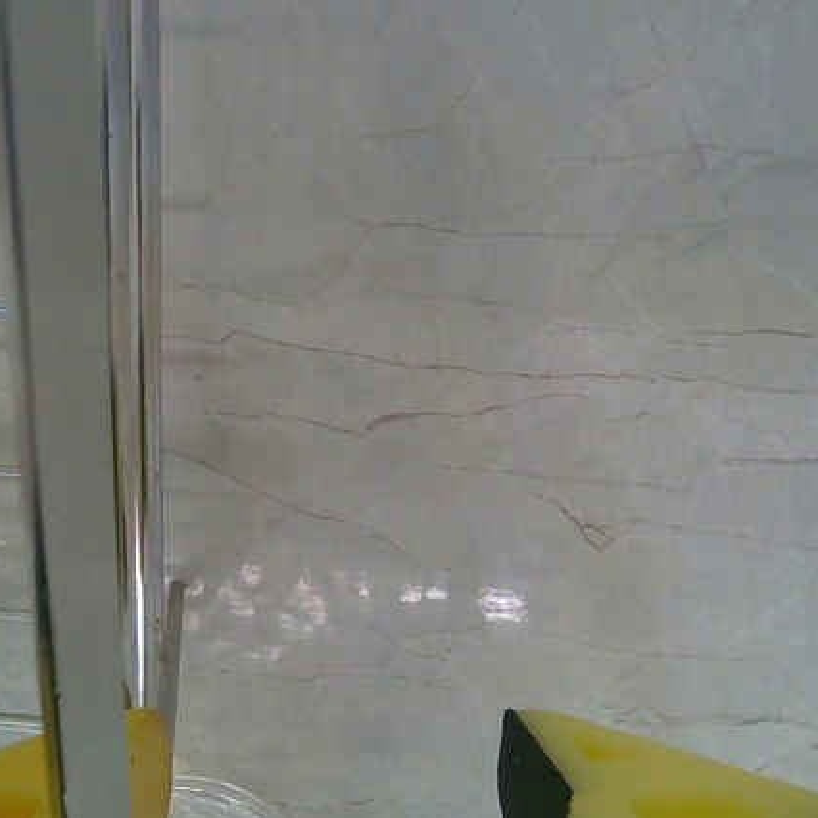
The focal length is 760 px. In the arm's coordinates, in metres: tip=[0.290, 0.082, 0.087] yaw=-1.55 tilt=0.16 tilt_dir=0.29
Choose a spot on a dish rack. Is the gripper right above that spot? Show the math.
Dish rack: pixel (73, 62)
Going straight down, the gripper lands at: (343, 517)
Gap right in the picture: about -0.012 m
Gap up in the picture: about 0.069 m
Picture right, in the arm's axes = (cos(yaw), sin(yaw)) = (cos(-1.55), sin(-1.55)) = (0.021, -1.000)
Picture up, in the arm's axes = (-sin(yaw), cos(yaw)) = (1.000, 0.021)
Move = gap right * picture right + gap up * picture up = -0.012 * (0.021, -1.000) + 0.069 * (1.000, 0.021) = (0.069, 0.013) m
Target = tip + move = (0.290, 0.082) + (0.069, 0.013) = (0.359, 0.095) m
Distance to move = sqrt(0.069^2 + 0.013^2) = 0.070 m
Lined up (within 0.02 m)? 0.070 >= 0.02, so no
